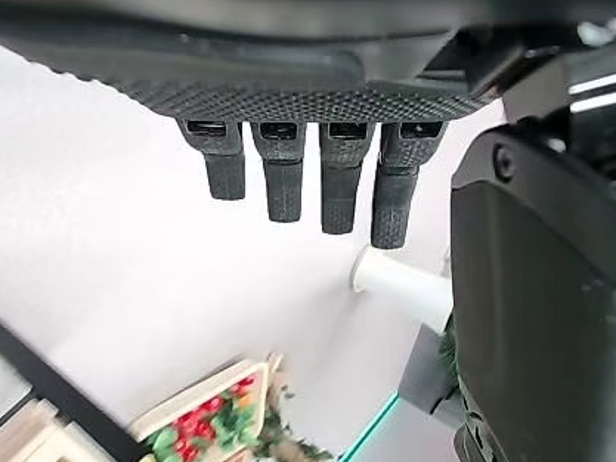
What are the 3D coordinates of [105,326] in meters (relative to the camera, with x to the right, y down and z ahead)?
(-0.405, 0.192, 0.879)

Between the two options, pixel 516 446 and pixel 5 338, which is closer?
pixel 516 446

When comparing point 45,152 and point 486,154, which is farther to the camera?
point 45,152

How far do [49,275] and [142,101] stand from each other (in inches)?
30.94

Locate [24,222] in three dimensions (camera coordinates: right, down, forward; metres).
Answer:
(-0.435, -0.013, 0.686)

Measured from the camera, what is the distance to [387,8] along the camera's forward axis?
0.161 feet

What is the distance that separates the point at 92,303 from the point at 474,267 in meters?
0.888

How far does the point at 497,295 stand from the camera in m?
0.070

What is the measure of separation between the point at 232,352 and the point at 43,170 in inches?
30.78

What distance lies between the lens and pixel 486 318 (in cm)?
7.3

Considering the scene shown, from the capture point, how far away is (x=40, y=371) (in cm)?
45.4

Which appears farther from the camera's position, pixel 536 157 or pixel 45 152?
pixel 45 152

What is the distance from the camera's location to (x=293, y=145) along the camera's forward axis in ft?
0.442

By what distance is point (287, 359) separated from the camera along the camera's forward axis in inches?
63.49

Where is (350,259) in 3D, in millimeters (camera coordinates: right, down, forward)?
(168, 112, 1763)

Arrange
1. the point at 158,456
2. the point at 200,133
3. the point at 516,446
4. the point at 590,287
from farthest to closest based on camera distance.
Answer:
1. the point at 158,456
2. the point at 200,133
3. the point at 516,446
4. the point at 590,287

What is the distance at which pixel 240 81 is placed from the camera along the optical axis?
6.2cm

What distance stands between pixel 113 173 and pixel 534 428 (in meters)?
0.820

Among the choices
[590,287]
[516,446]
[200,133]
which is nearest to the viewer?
[590,287]

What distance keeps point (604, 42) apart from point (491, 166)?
2.0 cm

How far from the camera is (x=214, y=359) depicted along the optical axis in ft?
4.057

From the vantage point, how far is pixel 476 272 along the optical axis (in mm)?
75

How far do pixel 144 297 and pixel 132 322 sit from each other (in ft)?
0.195
